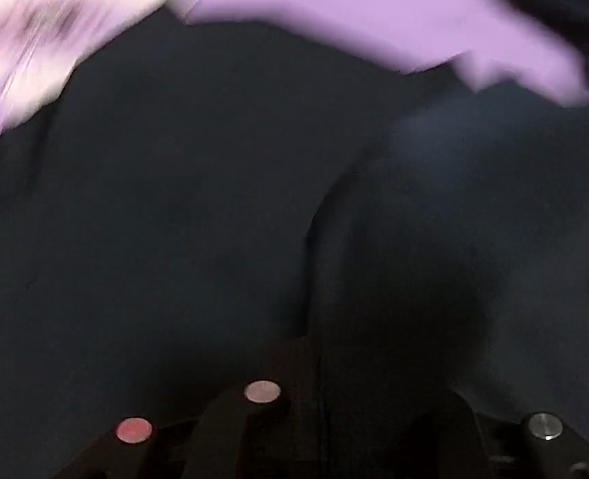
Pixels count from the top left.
> If I drew a straight line from the spot at 143,217 to the spot at 546,36, how long would it be? I need it in metres.
0.454 meters
> Let me know the depth of the spot at 221,49. I need it in metres.
0.270 meters
> whats closer to the camera the spot at 176,123 or the spot at 81,230
the spot at 81,230
> Next, the distance between the spot at 221,49 and the spot at 495,440. I need it in metres.
0.278 meters
> Could you estimate how far the spot at 124,235 is from the camera? I need it in metres.
0.193 meters
